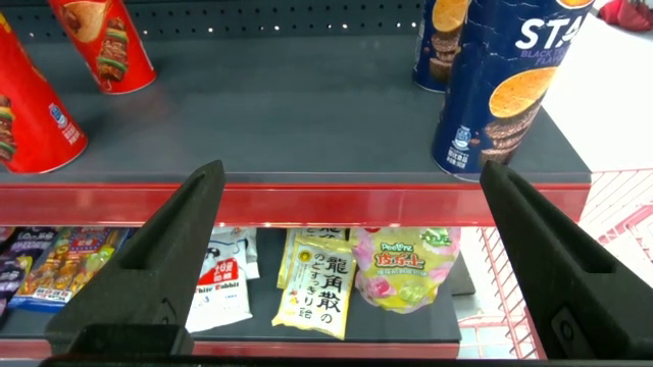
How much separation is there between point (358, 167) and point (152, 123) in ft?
0.710

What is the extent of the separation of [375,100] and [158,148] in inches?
8.68

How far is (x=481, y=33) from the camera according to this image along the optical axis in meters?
0.196

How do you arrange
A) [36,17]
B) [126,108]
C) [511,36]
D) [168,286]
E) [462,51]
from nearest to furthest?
[168,286]
[511,36]
[462,51]
[126,108]
[36,17]

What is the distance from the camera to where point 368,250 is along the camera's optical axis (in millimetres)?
548

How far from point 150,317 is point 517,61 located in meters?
0.215

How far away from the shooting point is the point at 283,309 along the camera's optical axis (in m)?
0.623

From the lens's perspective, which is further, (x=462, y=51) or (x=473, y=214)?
(x=473, y=214)

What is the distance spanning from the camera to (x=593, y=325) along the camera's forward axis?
70 mm

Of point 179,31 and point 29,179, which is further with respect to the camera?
point 179,31

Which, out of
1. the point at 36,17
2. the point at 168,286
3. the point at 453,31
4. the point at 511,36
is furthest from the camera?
the point at 36,17

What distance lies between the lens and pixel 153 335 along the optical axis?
0.061 metres

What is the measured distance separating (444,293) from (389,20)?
1.661 feet

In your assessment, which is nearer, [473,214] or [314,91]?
[473,214]

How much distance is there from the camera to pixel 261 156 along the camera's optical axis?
0.292 m

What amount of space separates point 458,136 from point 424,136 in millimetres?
67

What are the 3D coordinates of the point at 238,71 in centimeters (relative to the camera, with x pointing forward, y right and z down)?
(41.8, -11.0, -14.2)

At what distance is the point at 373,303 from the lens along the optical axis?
0.641 m

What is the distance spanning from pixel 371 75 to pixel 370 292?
1.302 ft

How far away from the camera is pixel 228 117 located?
0.340 metres

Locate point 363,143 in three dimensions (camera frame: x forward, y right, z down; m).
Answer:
(0.302, 0.034, -0.037)

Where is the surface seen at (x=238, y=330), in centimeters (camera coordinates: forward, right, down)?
(61.2, -16.1, 26.9)

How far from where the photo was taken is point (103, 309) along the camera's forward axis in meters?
0.066
